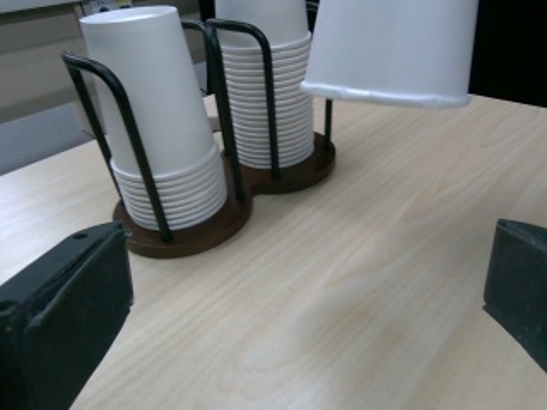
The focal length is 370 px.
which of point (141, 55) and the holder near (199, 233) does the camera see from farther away It would be the holder near (199, 233).
